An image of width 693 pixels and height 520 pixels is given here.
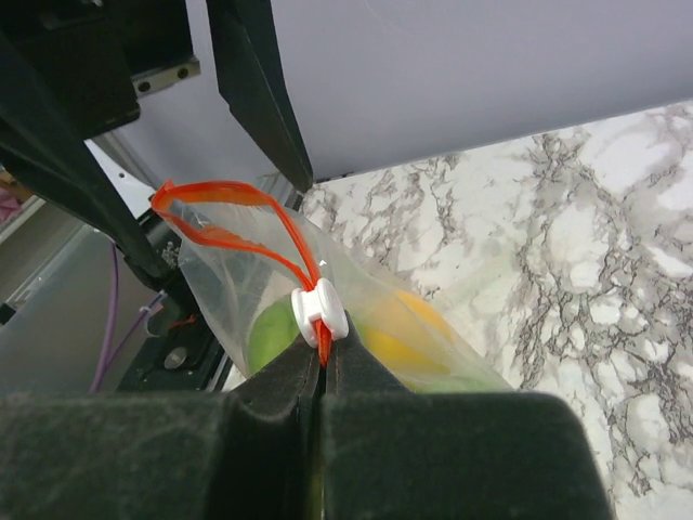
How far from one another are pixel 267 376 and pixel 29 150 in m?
0.123

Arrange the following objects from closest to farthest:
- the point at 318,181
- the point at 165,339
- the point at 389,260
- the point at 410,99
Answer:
the point at 389,260
the point at 165,339
the point at 410,99
the point at 318,181

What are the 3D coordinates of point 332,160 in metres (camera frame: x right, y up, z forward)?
(-0.027, 0.167, 0.701)

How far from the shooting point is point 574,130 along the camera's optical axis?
52.4 cm

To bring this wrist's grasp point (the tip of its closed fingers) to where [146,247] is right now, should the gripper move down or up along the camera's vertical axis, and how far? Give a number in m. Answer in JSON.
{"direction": "up", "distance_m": 0.025}

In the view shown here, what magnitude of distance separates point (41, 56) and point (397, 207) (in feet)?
1.414

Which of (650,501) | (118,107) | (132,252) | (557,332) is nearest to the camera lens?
(132,252)

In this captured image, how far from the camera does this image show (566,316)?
1.151 feet

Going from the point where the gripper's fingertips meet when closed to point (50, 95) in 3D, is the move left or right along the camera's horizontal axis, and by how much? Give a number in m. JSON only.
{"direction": "left", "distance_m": 0.091}

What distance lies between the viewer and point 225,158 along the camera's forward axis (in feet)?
2.456

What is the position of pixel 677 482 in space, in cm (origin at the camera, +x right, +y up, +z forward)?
(19.4, -13.0, 24.9)

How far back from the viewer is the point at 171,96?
67.8 cm

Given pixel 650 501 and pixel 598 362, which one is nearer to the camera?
pixel 650 501

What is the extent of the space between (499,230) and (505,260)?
0.046 meters

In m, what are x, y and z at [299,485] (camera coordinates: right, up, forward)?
(-0.007, -0.032, 0.060)

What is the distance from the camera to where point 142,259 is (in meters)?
0.153

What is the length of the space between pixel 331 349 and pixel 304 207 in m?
0.546

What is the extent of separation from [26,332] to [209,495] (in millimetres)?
825

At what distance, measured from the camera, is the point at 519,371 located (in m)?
0.334

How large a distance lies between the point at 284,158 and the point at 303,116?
0.498 metres

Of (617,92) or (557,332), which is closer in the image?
(557,332)

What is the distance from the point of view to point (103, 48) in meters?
0.166

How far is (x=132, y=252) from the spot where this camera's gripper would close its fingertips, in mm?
76

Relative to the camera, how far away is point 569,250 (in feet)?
1.305

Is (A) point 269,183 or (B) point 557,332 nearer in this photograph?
(B) point 557,332

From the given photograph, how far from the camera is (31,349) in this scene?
2.060 ft

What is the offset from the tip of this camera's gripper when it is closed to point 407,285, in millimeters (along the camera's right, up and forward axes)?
(67, -4, 295)
